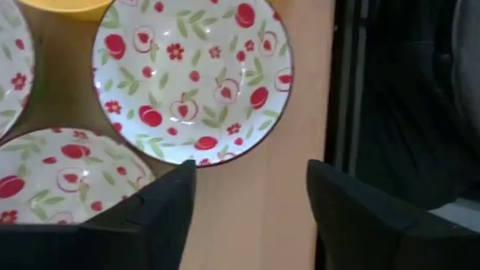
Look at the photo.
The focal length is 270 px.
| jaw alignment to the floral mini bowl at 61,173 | left 12.3 cm, then down 4.3 cm |
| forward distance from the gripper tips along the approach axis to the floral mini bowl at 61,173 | 6.9 cm |
